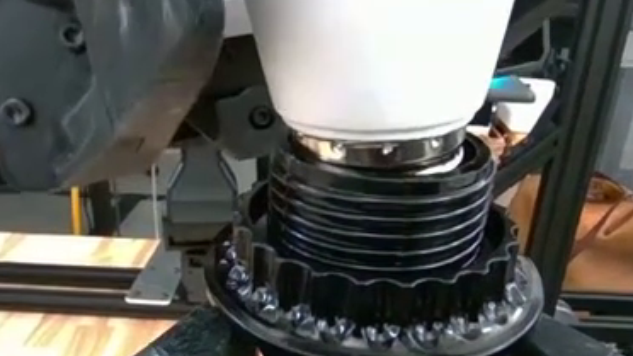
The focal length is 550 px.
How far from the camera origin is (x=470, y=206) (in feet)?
0.253

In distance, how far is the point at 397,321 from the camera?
0.245 ft

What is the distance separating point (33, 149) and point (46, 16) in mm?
28

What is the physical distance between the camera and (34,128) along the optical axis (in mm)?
116

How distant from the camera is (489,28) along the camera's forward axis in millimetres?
71

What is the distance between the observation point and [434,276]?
0.252ft

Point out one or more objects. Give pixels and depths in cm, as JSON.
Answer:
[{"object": "black threaded socket", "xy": [370, 246], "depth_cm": 7.5}]

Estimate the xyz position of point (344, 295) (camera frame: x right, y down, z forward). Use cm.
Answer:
(0.4, 1.6, 7.5)

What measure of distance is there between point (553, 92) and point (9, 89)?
0.501 m

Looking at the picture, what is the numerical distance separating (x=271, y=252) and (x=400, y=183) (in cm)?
2.1

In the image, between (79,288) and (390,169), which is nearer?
(390,169)

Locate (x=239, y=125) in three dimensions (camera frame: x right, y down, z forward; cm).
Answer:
(-2.1, -1.4, 15.2)

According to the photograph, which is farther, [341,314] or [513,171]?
[513,171]

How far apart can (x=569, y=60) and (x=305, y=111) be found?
492mm

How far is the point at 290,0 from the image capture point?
6.9cm

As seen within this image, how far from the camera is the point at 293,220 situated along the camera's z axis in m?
0.079

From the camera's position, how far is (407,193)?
7.4 centimetres

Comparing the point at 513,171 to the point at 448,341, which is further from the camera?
the point at 513,171
